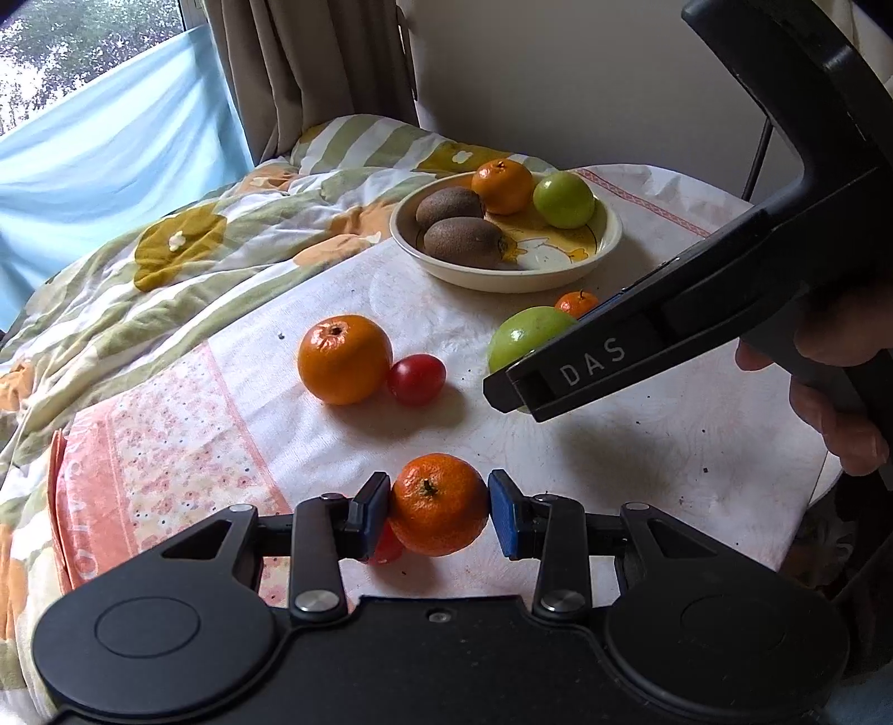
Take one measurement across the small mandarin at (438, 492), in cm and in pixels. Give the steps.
Actual span ≈ 3.6 cm
Opposite edges: (438, 453), (438, 555)
Apparent span = 555 - 453 = 102 px
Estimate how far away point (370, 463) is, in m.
0.224
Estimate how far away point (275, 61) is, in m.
0.815
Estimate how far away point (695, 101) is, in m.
0.584
